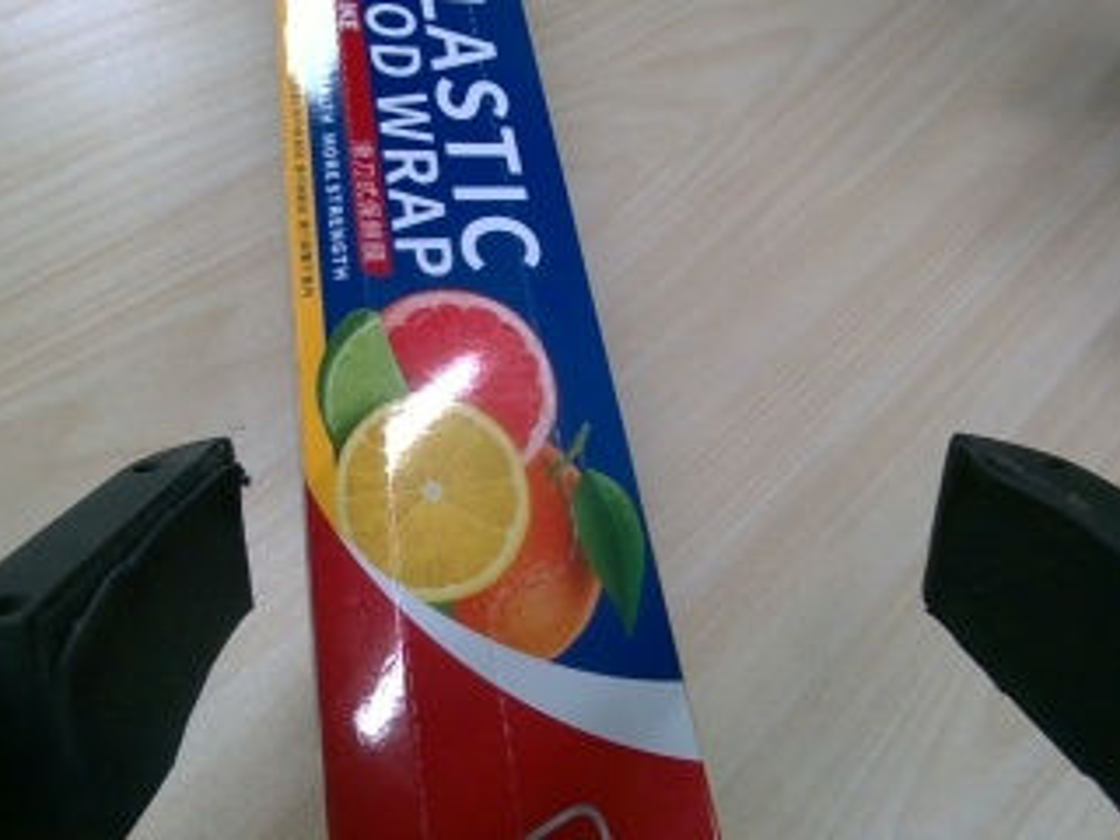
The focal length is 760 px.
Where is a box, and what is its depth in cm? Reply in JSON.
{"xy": [509, 729], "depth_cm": 10.3}
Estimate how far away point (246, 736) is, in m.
0.145
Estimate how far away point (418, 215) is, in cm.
13.4
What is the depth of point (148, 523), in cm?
7.4
